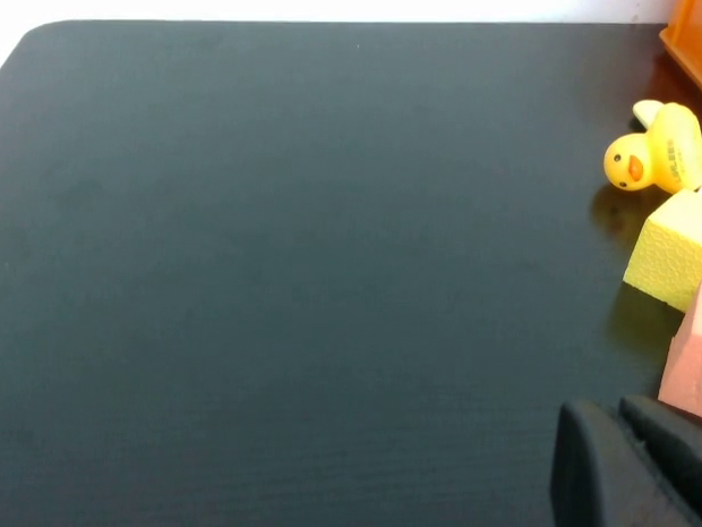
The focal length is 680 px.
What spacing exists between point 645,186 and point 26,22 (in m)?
0.48

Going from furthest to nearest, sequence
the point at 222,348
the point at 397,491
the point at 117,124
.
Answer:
the point at 117,124, the point at 222,348, the point at 397,491

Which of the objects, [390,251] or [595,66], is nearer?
[390,251]

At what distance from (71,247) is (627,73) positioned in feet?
1.29

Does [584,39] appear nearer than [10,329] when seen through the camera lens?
No

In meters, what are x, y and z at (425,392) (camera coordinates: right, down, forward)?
(0.029, 0.050, 0.263)

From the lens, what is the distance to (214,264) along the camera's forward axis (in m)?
0.32

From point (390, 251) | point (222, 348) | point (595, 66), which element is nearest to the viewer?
point (222, 348)

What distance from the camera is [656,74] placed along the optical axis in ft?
1.63

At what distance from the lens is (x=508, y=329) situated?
0.29 metres

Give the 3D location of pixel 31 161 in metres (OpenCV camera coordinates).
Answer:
(-0.178, -0.057, 0.382)

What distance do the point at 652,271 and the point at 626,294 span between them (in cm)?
1.5

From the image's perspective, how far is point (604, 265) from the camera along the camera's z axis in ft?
1.07

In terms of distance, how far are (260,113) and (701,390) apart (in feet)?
0.97

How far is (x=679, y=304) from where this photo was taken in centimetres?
30.0

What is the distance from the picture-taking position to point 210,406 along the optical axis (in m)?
0.26

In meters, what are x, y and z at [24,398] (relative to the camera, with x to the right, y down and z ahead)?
(-0.122, 0.050, 0.255)

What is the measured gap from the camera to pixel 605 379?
0.889 feet

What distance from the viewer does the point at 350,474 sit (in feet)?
0.77

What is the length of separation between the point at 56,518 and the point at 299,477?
3.10 inches

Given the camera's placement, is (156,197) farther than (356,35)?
No

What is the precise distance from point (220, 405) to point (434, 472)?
8.2 cm

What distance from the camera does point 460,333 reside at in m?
0.29
